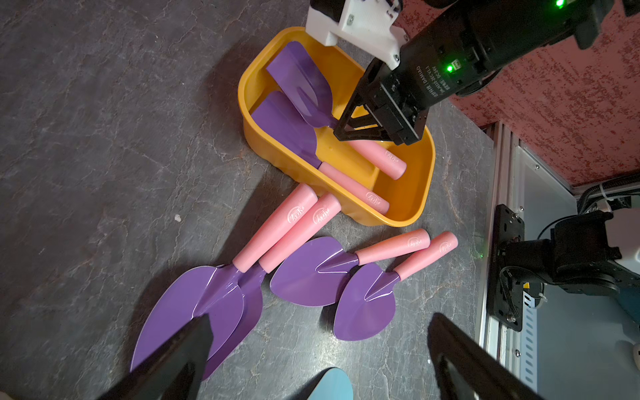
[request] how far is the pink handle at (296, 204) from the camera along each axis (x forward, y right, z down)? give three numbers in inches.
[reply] 8.9, -0.8, 0.2
